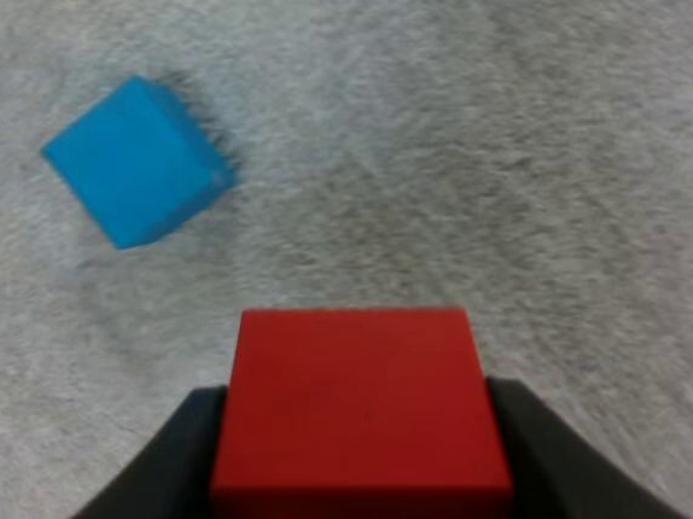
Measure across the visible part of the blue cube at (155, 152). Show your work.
Physical size ≈ 4.7 cm
Edge pixels: (85, 207), (195, 121)
Size in the image = √((195 − 85)² + (207 − 121)²) = 140 px
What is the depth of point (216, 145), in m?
0.25
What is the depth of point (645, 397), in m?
0.25
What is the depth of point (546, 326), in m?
0.25
